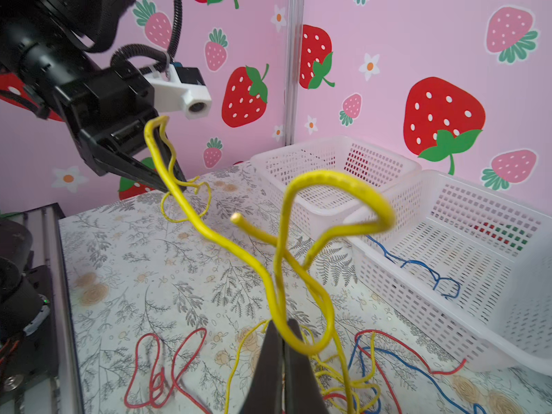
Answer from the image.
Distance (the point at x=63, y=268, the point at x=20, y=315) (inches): 5.1
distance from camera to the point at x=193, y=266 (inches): 16.9
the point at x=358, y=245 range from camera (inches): 12.9
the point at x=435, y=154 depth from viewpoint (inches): 22.2
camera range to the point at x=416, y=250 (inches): 18.2
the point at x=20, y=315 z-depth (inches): 12.2
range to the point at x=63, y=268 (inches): 16.8
